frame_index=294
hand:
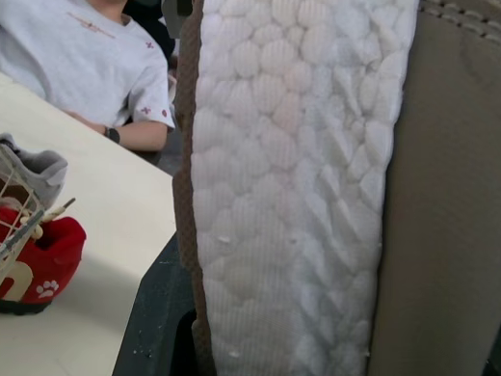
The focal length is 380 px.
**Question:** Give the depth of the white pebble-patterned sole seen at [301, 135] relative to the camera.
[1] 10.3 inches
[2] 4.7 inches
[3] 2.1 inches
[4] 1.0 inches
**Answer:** [3]

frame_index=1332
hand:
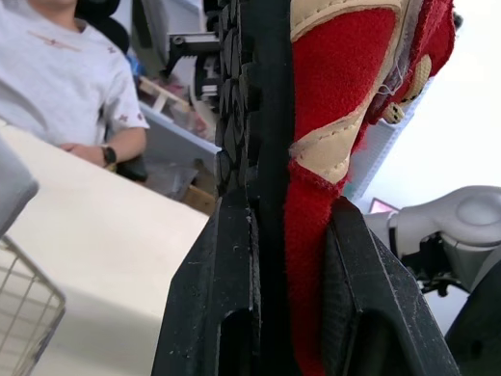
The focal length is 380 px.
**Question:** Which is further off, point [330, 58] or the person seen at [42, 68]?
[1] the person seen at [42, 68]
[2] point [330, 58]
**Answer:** [1]

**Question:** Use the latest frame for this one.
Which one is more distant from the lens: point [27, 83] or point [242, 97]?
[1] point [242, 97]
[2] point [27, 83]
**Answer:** [2]

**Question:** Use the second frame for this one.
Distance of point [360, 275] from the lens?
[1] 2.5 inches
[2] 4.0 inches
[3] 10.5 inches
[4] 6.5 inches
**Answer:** [1]

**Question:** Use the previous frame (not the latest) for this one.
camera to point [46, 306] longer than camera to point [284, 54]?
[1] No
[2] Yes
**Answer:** [2]

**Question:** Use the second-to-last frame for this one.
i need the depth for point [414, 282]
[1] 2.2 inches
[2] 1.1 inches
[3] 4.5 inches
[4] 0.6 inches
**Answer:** [1]

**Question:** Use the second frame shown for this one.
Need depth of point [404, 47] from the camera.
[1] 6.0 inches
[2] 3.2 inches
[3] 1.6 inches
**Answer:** [2]

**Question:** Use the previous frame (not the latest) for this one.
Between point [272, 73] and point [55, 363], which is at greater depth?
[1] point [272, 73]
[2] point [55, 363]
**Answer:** [2]

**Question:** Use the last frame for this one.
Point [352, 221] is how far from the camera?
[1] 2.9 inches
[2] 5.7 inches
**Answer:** [1]

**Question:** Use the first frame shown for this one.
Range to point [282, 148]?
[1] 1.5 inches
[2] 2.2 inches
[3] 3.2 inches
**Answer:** [2]

